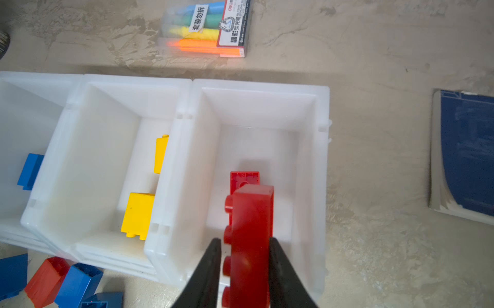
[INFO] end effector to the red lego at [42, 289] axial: 5 centimetres
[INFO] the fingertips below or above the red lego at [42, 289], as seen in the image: Above
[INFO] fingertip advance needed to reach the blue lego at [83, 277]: 6 centimetres
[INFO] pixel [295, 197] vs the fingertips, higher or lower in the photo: Higher
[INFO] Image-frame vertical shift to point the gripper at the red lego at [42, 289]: Down
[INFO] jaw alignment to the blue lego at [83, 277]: Left: 18 centimetres, down: 12 centimetres
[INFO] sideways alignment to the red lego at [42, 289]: Left: 23 centimetres
